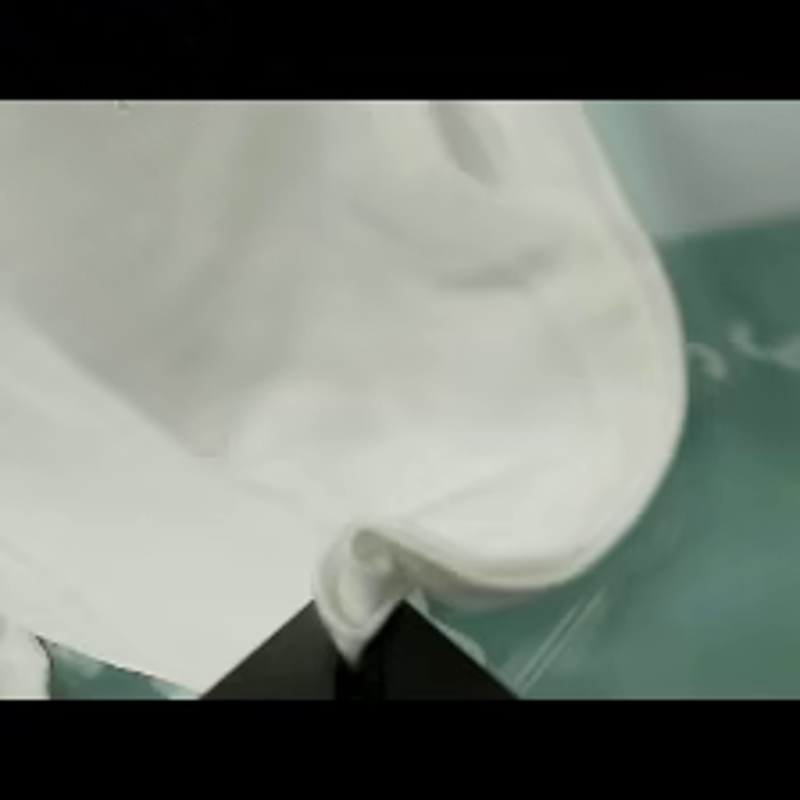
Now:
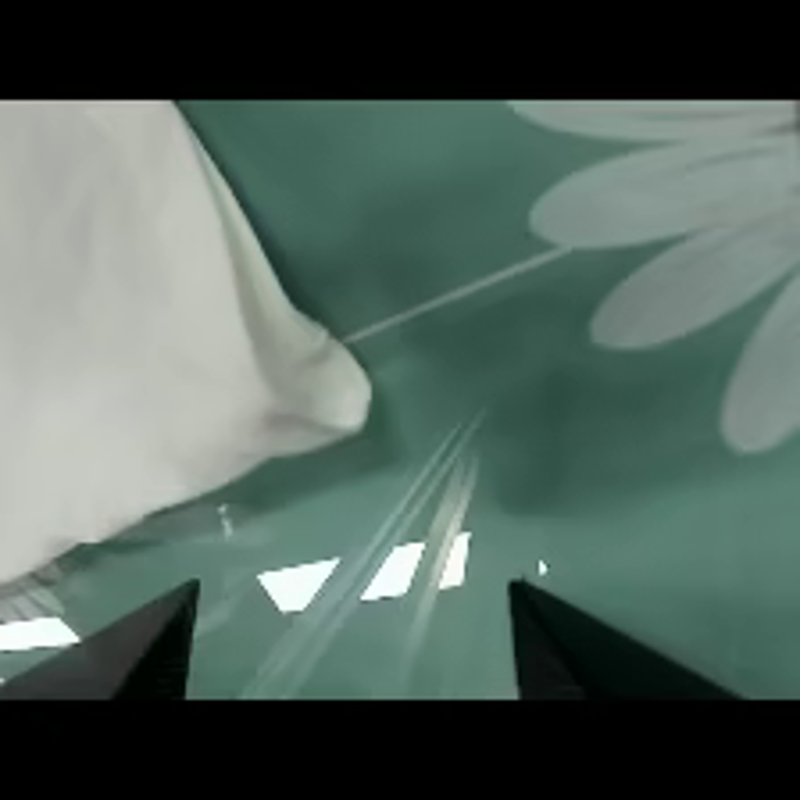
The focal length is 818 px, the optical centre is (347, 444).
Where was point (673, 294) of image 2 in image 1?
out of view
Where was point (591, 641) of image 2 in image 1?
on the gripper
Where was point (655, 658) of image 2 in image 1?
on the gripper
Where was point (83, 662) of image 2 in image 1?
on the gripper
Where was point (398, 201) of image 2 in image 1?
out of view
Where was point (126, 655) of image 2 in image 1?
on the gripper
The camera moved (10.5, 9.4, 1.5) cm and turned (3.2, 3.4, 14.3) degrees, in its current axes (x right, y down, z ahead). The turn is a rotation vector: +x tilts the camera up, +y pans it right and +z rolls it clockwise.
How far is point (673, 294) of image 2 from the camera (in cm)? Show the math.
Same point in image 1: out of view, so can't triangulate
Estimated depth: about 14.9 cm
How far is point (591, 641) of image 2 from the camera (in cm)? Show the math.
Same point in image 1: it moves with the camera, so can't triangulate
Estimated depth: about 15.7 cm
